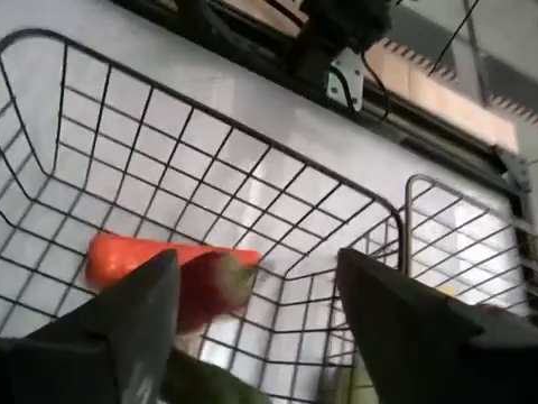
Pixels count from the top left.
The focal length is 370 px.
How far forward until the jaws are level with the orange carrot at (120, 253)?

Roughly 14.3 cm

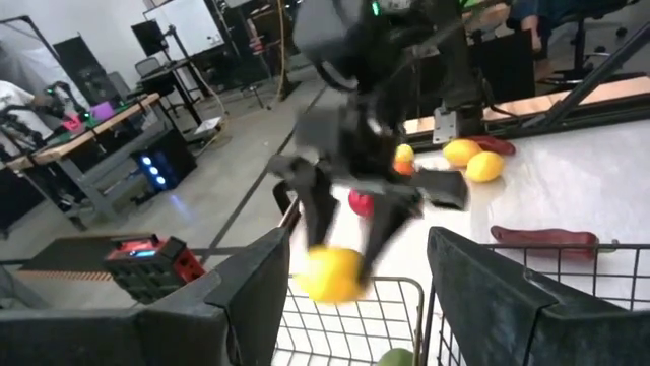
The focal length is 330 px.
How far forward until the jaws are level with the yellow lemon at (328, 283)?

Roughly 12.0 cm

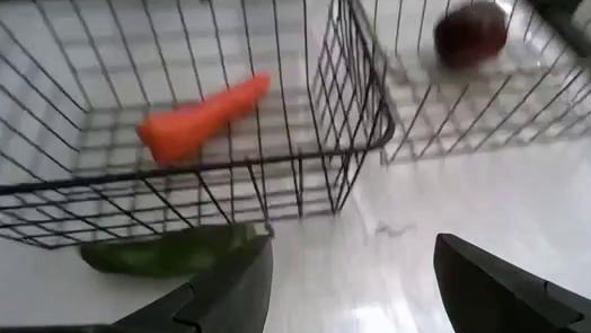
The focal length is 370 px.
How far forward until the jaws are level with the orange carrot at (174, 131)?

Roughly 22.0 cm

